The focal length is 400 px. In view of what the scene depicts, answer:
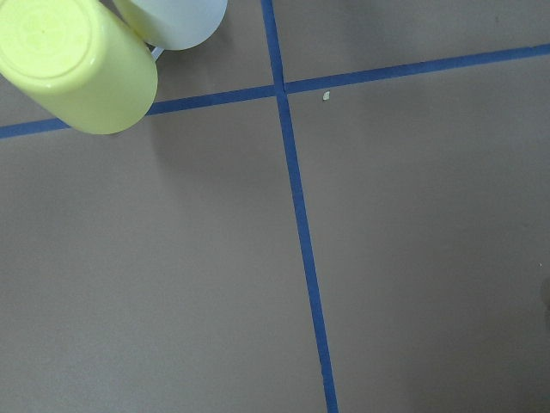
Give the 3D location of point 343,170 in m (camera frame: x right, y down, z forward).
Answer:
(0.060, -0.034, 0.354)

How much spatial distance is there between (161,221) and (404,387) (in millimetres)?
268

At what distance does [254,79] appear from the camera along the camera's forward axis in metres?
0.34

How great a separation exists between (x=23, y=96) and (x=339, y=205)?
282 millimetres

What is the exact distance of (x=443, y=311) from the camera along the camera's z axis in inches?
14.47

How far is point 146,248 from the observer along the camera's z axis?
34.6 centimetres

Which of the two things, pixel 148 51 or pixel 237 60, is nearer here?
pixel 148 51

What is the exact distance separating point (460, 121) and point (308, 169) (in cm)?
14.3

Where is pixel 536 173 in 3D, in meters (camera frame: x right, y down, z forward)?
(0.240, -0.033, 0.366)

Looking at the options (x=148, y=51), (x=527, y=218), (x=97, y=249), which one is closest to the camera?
(x=148, y=51)

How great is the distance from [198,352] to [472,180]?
0.953ft

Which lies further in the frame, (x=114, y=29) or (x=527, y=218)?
(x=527, y=218)

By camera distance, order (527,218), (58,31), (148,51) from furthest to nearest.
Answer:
(527,218) > (148,51) > (58,31)

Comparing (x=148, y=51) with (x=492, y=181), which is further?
(x=492, y=181)

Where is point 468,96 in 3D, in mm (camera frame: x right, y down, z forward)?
(173, -100, 358)

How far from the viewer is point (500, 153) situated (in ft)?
1.19

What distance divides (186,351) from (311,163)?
199 millimetres

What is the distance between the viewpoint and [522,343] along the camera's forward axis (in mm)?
375

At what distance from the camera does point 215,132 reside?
1.131ft

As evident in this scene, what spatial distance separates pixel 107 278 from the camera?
1.132ft

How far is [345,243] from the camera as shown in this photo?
35.8cm

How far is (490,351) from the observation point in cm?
37.3

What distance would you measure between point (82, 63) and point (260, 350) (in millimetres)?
271
